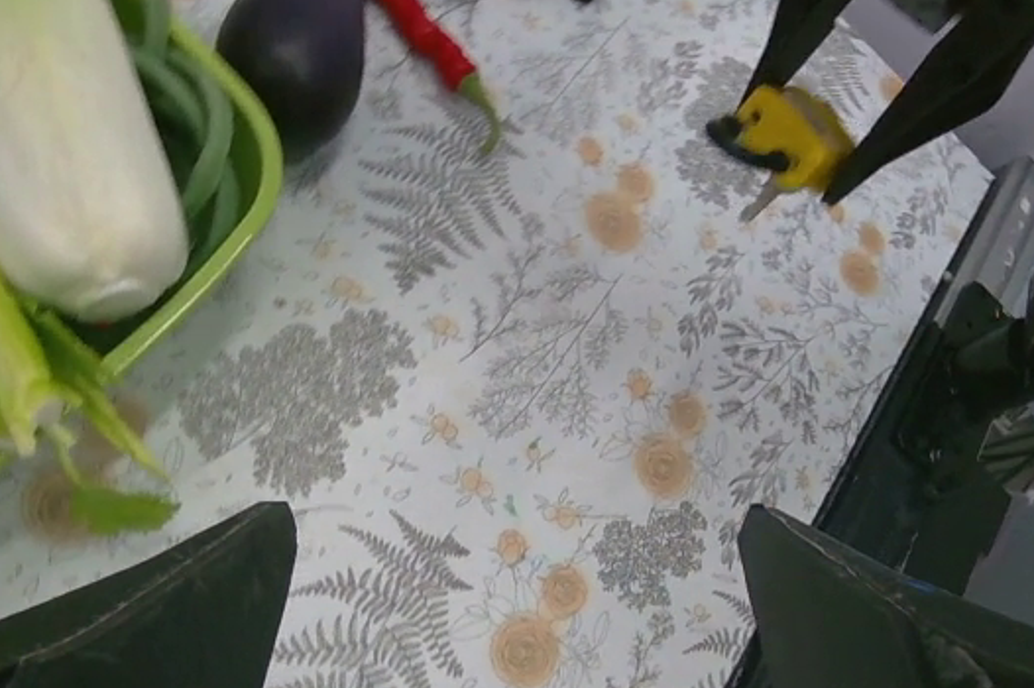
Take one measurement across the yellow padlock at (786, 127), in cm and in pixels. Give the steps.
Actual size ≈ 5.0 cm
Endpoints: (754, 90), (831, 179)
Size in the image = √((831 - 754)² + (179 - 90)²) = 118 px
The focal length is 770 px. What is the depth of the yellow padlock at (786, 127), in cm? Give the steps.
Distance from the camera = focal length · actual size / size in the image = 770 · 5.0 / 118 = 32.6 cm
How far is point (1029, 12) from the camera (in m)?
0.242
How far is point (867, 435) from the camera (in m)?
0.561
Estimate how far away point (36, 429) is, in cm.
25.7
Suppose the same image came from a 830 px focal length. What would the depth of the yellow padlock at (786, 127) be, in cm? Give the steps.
Distance from the camera = focal length · actual size / size in the image = 830 · 5.0 / 118 = 35.2 cm
